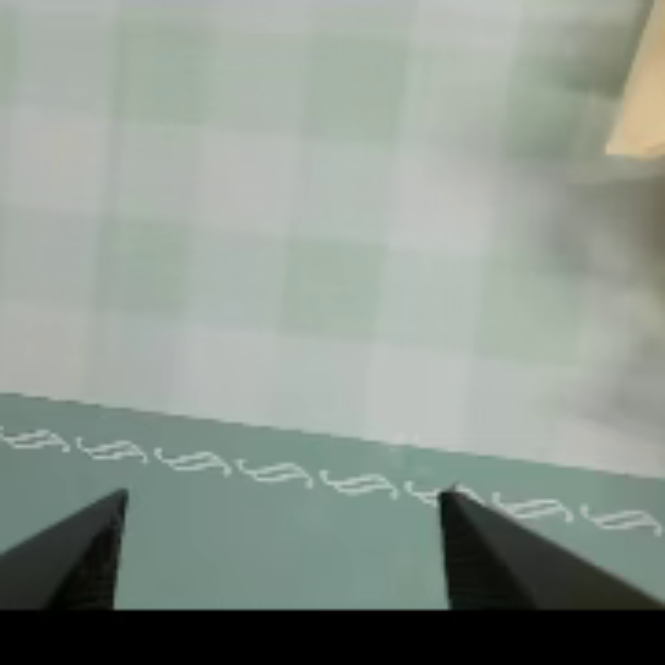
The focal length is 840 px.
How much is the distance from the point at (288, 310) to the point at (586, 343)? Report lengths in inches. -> 4.7 in.
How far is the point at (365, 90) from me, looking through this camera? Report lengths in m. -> 0.338 m.
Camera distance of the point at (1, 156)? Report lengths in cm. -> 34.8 cm.
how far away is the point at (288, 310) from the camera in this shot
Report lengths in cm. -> 34.8 cm.
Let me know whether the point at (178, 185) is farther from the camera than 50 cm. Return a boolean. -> False
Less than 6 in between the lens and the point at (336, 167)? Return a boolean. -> False
